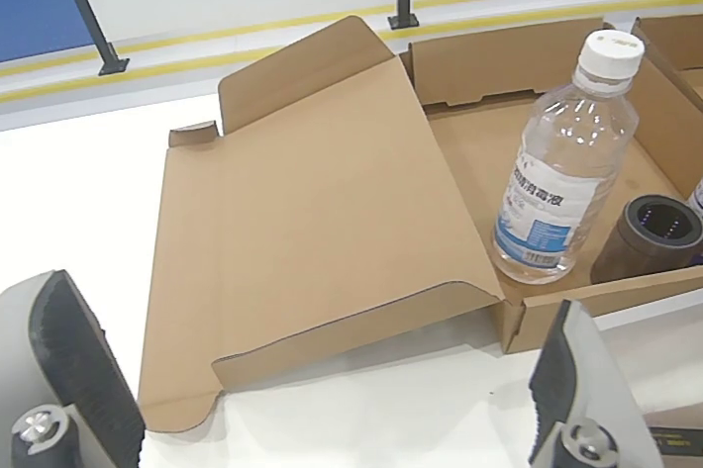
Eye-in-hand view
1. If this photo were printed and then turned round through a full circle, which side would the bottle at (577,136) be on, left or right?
right
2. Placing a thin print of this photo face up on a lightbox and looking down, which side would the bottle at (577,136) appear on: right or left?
right
